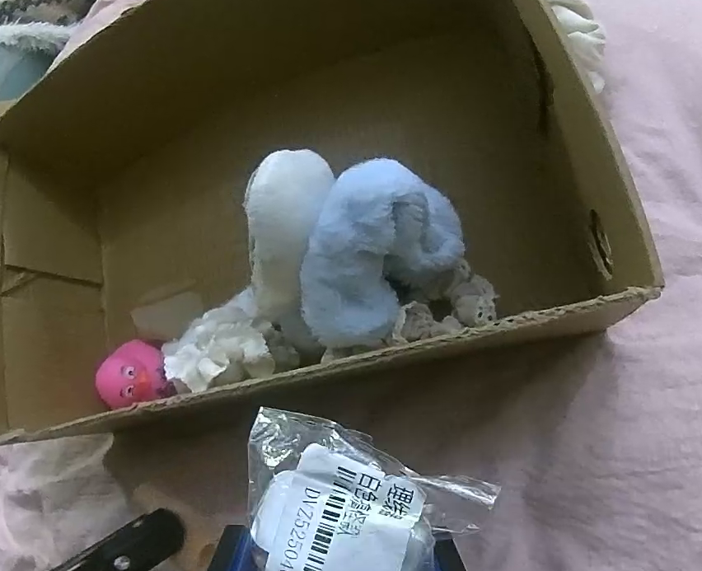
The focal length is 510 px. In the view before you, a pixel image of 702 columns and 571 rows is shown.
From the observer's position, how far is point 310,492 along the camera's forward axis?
0.332 feet

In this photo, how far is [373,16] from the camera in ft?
0.77

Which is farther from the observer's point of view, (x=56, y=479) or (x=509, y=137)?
(x=56, y=479)

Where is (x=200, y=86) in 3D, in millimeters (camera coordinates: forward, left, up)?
(262, 81, 116)

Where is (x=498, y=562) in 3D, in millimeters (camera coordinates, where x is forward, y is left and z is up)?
(150, -53, -93)

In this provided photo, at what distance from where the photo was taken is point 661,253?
0.650 feet

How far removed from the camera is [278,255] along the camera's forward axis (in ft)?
0.57

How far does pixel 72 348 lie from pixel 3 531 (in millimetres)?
166

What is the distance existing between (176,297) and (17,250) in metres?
0.10

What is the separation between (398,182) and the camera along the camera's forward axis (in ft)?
0.54

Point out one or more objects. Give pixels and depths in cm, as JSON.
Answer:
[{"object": "cardboard box", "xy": [591, 173], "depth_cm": 14.9}, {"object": "labelled plastic packet", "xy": [343, 544], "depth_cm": 9.2}, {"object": "blue plush toy", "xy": [368, 255], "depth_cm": 17.1}, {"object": "pink duck", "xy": [133, 375], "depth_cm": 24.1}]

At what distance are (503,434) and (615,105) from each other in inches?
7.83

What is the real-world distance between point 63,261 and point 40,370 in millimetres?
73

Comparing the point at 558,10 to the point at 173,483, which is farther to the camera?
the point at 558,10

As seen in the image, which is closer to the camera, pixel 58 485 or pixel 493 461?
pixel 493 461

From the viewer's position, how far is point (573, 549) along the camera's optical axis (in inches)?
5.57

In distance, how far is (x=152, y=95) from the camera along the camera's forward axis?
25.7 centimetres

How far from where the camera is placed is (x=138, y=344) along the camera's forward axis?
0.870ft
